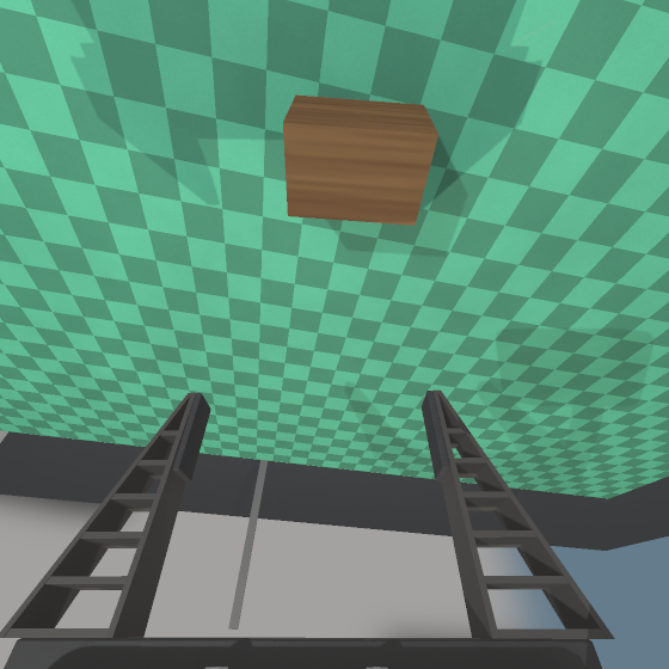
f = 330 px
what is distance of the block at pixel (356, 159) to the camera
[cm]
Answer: I'd say 11.2 centimetres.
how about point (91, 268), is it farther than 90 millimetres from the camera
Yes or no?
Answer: yes
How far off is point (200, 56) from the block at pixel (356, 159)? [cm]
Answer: That's roughly 6.9 centimetres.
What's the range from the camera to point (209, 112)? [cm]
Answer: Approximately 13.3 centimetres.
